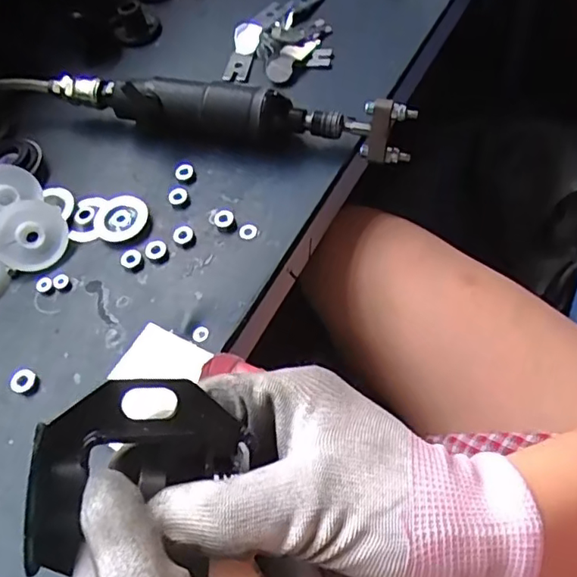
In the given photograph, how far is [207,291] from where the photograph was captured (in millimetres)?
372

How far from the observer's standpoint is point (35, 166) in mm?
451

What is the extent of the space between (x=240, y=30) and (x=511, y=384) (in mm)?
381

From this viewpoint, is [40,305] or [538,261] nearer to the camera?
[40,305]

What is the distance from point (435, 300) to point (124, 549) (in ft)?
0.986

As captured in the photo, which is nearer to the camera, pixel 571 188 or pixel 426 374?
pixel 426 374

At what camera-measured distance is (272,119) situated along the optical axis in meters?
0.421

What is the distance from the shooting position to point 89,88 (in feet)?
1.486

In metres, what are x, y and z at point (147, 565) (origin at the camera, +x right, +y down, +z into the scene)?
(-0.039, 0.076, 0.155)

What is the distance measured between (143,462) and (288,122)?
0.297 m

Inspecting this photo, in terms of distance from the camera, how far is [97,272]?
392 mm

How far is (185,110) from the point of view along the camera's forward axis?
0.429m

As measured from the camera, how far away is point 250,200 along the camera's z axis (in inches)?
16.26

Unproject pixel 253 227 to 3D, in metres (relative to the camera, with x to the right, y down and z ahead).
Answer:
(-0.025, -0.043, 0.396)

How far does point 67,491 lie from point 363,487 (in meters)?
0.095

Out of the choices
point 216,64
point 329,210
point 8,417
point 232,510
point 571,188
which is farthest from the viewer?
point 571,188

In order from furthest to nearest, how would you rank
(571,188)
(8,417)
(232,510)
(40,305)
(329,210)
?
(571,188)
(329,210)
(40,305)
(8,417)
(232,510)

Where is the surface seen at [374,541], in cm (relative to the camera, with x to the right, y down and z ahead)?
(2.7, 8.0, 18.0)

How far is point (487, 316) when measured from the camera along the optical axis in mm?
406

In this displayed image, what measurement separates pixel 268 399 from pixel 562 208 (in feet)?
2.044

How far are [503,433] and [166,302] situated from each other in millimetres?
246

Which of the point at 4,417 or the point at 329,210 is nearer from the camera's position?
the point at 4,417

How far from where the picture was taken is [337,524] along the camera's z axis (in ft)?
0.588
